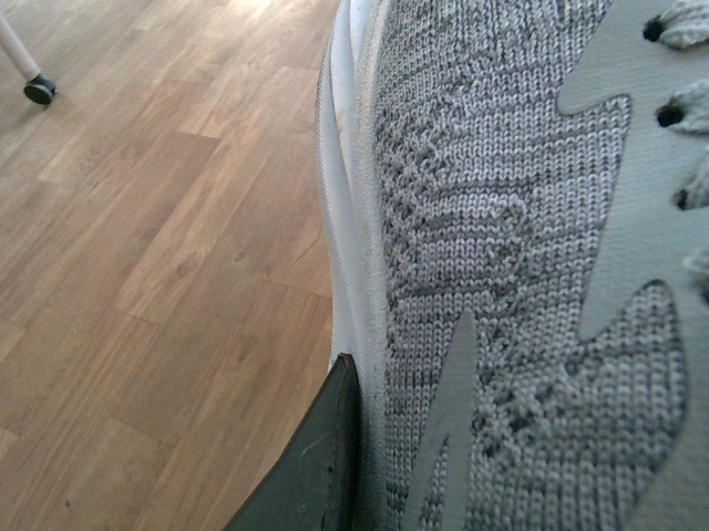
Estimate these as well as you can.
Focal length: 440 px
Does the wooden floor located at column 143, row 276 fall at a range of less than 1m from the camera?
Yes
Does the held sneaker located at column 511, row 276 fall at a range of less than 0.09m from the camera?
Yes
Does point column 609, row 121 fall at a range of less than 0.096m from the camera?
Yes
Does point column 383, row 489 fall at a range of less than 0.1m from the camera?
Yes
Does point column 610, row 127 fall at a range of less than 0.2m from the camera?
Yes
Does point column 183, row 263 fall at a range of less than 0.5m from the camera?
No
